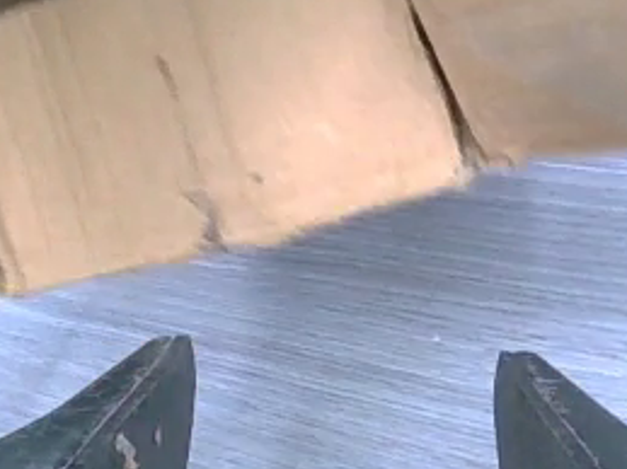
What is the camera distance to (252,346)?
1.140 ft

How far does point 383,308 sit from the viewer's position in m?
0.338

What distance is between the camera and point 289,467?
0.312 m

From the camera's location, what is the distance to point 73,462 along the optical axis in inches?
3.79

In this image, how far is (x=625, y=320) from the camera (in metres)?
0.303

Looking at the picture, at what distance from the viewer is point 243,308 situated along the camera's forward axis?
36.1 centimetres

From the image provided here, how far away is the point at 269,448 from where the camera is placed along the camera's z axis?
31.9 centimetres

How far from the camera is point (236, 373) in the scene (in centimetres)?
34.3

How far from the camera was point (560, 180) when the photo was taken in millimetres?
347
